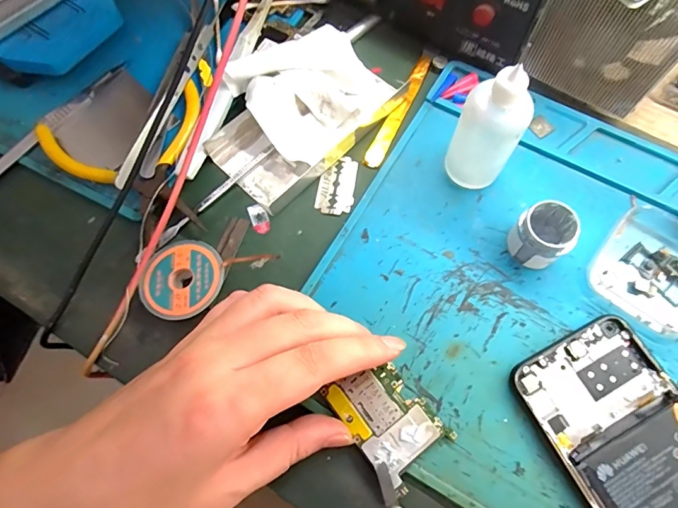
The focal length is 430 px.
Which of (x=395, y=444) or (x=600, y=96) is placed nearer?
(x=395, y=444)

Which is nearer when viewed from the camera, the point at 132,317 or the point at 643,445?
the point at 643,445

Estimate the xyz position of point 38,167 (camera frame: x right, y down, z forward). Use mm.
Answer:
(-189, -55, 282)

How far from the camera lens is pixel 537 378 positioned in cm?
21.9

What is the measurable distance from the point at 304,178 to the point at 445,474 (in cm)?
18.4

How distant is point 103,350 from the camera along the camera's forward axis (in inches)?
9.40

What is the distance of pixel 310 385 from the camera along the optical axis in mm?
181

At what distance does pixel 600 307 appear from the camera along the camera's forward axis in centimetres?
23.5

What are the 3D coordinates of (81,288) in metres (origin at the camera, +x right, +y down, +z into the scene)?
(-0.145, 0.019, 0.252)

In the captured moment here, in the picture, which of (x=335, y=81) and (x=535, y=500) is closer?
(x=535, y=500)

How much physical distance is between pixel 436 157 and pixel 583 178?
0.311 feet

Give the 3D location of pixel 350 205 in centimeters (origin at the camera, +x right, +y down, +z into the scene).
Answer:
(0.8, -3.0, 27.0)

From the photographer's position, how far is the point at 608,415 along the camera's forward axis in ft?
0.695

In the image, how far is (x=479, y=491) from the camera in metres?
0.207

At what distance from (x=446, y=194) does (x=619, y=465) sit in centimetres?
16.9

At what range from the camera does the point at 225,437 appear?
0.555ft

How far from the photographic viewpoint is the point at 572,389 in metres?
0.218

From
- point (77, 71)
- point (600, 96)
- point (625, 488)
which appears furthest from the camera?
point (77, 71)

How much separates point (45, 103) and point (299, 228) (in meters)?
0.194

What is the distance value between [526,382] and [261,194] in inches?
7.40

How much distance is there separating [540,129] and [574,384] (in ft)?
0.526

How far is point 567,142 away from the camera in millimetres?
273

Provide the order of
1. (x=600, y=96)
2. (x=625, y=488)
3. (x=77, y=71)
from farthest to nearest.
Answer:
(x=77, y=71) → (x=600, y=96) → (x=625, y=488)
